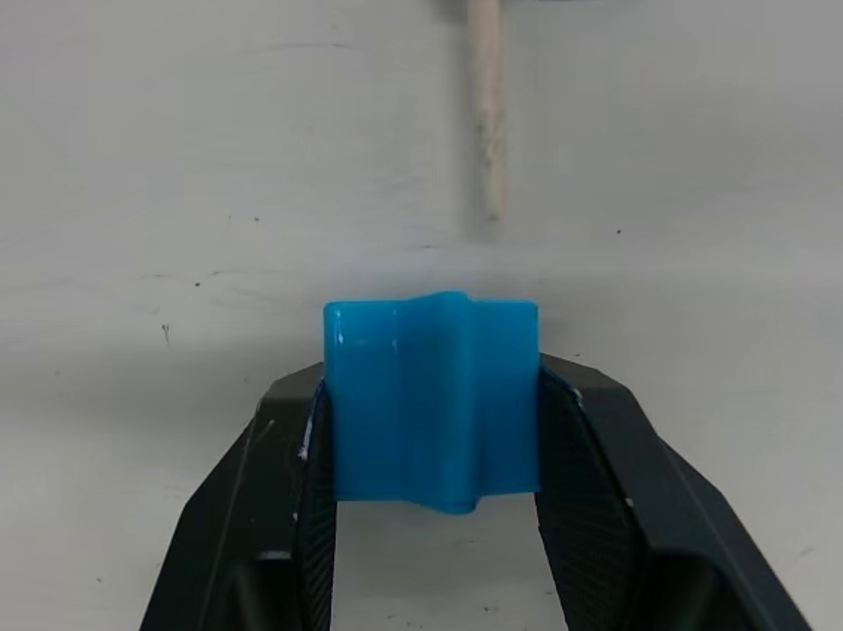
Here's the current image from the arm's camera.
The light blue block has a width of 3 cm.
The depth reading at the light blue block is 8 cm.
